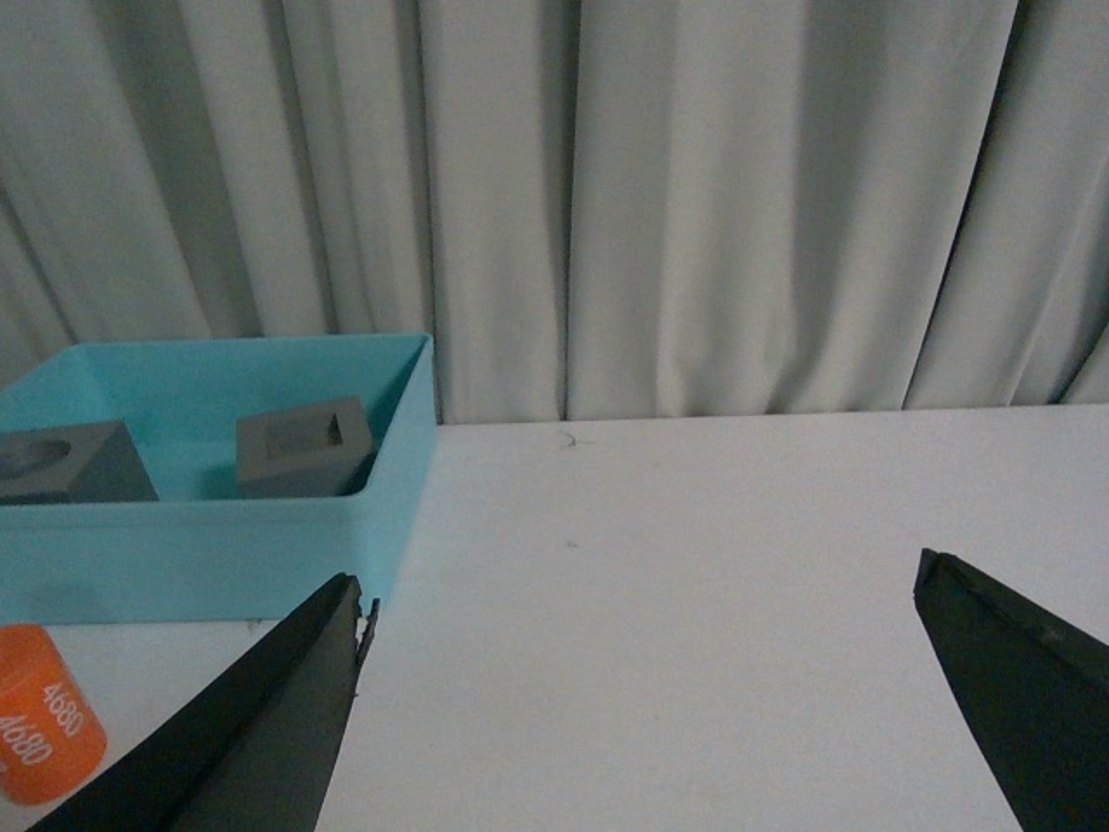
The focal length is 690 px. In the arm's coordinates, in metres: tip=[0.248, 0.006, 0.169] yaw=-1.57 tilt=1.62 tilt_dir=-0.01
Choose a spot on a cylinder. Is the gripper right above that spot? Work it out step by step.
Cylinder: at (38, 715)
Where the gripper would land: below the image
Gap right in the image ≈ -0.259 m
Gap up in the image ≈ 0.145 m
Image right, in the arm's axes = (cos(yaw), sin(yaw)) = (cos(-1.57), sin(-1.57)) = (0.001, -1.000)
Image up, in the arm's axes = (-sin(yaw), cos(yaw)) = (1.000, 0.001)
Move = gap right × image right + gap up × image up = -0.259 × (0.001, -1.000) + 0.145 × (1.000, 0.001) = (0.145, 0.259) m
New position = tip + move = (0.248, 0.006) + (0.145, 0.259) = (0.393, 0.265) m
Length of the move = √(0.145² + 0.259²) = 0.297 m
Lined up (within 0.02 m)? 0.297 ≥ 0.02, so no
